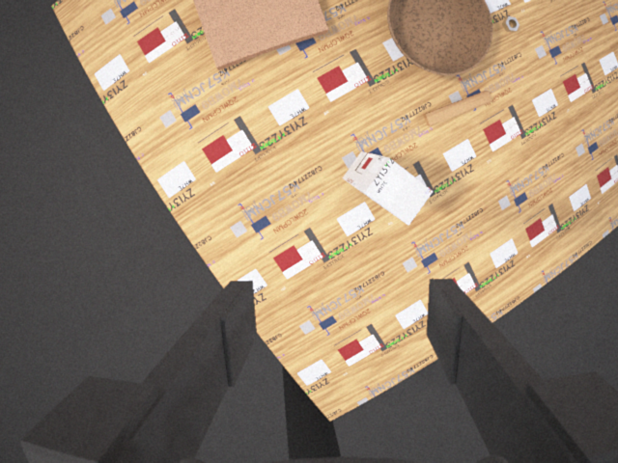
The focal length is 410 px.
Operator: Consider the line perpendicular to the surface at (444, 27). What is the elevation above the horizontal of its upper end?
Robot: about 90°
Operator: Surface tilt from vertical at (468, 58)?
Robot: about 24°
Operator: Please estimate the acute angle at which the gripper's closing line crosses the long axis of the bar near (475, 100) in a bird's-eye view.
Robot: about 22°
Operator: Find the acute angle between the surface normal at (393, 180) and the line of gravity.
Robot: about 0°
